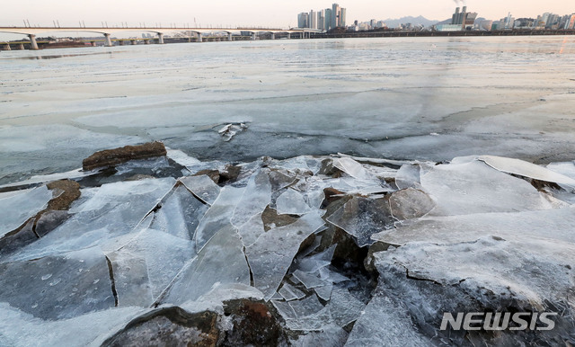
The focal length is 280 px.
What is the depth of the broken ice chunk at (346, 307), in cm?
137.4
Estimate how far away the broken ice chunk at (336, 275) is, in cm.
158.5
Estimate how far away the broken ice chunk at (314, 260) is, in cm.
167.8
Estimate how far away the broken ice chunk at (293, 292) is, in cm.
146.2
